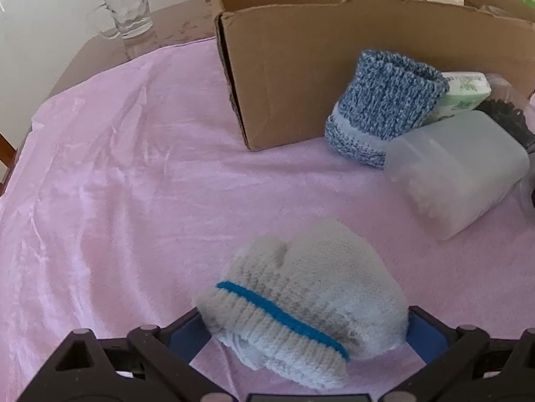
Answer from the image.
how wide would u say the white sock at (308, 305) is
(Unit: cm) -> 7.4 cm
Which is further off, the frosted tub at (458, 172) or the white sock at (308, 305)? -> the frosted tub
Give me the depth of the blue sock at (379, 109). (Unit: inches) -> 6.5 in
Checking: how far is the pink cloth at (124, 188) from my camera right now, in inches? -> 8.1 in
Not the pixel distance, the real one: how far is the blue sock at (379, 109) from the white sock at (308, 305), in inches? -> 4.6 in
